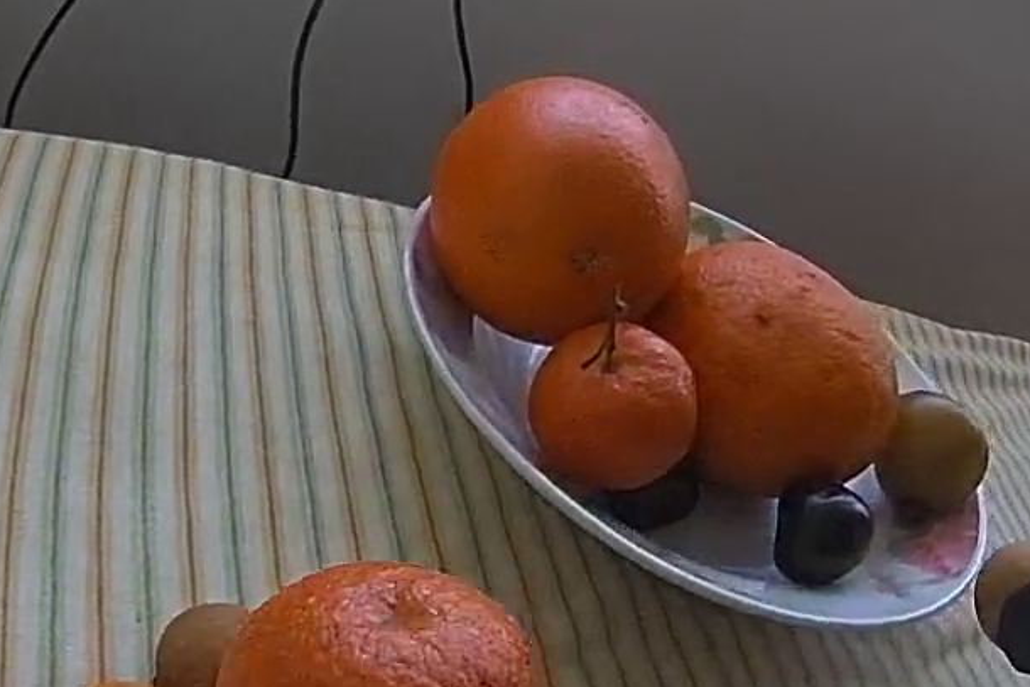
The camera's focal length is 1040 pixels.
- How wide must the gripper open to fit around the large orange at x=561, y=194?
- around 0.063 m
- Does the small orange fruit at x=617, y=392 fit in 0.063 m of space side to side? Return a boolean.
- true
- Say which is more distant from the camera: the small orange fruit at x=617, y=392 or the brown kiwi-like fruit at x=176, y=659.
- the small orange fruit
